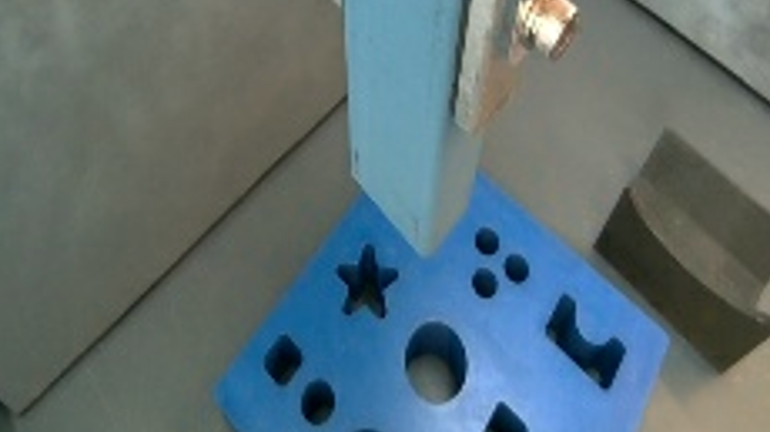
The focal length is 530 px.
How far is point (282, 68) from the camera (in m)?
0.482
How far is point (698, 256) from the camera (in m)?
0.447
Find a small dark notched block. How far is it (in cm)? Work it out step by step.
Pixel: (698, 242)
Opposite edges: (650, 300), (751, 198)
Apparent size = sqrt((751 - 650)^2 + (300 - 198)^2) = 144 px
True size: about 11.2 cm
Depth = focal length * true size / apparent size = 530 * 11.2 / 144 = 41.2 cm
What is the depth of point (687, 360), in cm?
41.2
